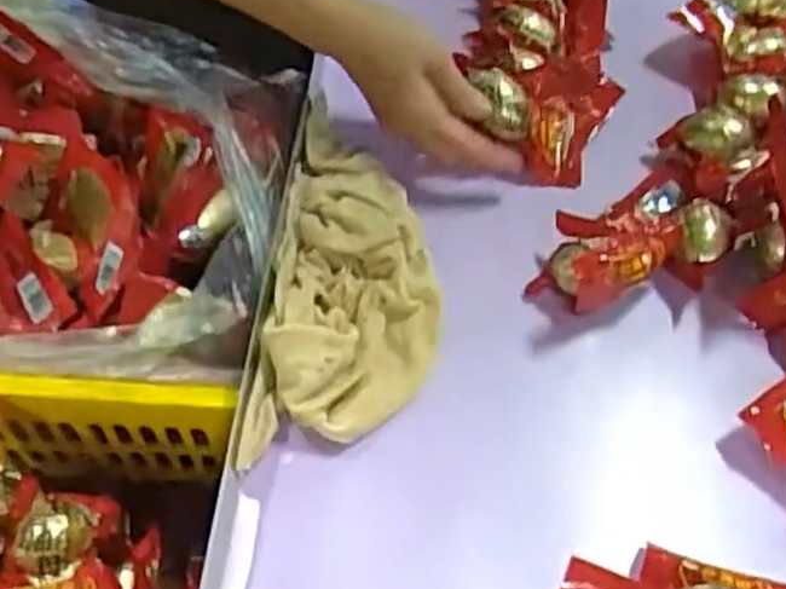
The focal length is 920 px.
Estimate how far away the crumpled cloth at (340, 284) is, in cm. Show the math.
Opposite edges: (321, 97), (245, 471)
Actual size ≈ 26.6 cm
Size in pixels = sqrt((321 - 245)^2 + (471 - 97)^2) = 382 px
Depth = focal length * actual size / size in pixels = 920 * 26.6 / 382 = 64.1 cm
